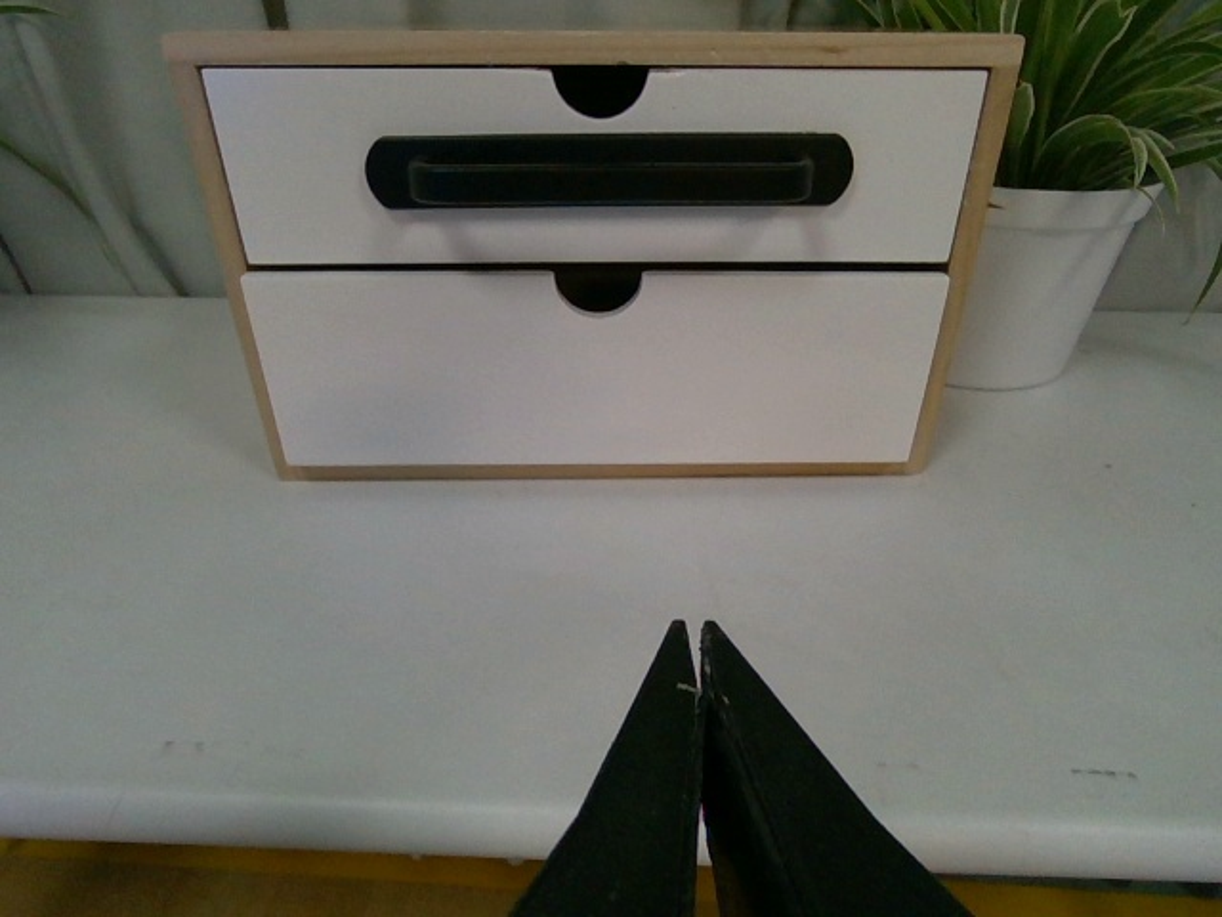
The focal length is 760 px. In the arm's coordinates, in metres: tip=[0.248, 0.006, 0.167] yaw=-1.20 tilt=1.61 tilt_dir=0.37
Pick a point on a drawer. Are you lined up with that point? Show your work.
Drawer: pixel (594, 169)
Where the gripper would land if lowered straight down: below the image
Error right in the image ≈ -0.015 m
Error up in the image ≈ 0.238 m
Image right, in the arm's axes = (cos(yaw), sin(yaw)) = (cos(-1.20), sin(-1.20)) = (0.362, -0.932)
Image up, in the arm's axes = (-sin(yaw), cos(yaw)) = (0.932, 0.362)
Move = error right · image right + error up · image up = -0.015 · (0.362, -0.932) + 0.238 · (0.932, 0.362) = (0.216, 0.100) m
New position = tip + move = (0.248, 0.006) + (0.216, 0.100) = (0.464, 0.106) m
Length of the move = √(0.216² + 0.100²) = 0.238 m
Lined up (within 0.02 m)? 0.238 ≥ 0.02, so no
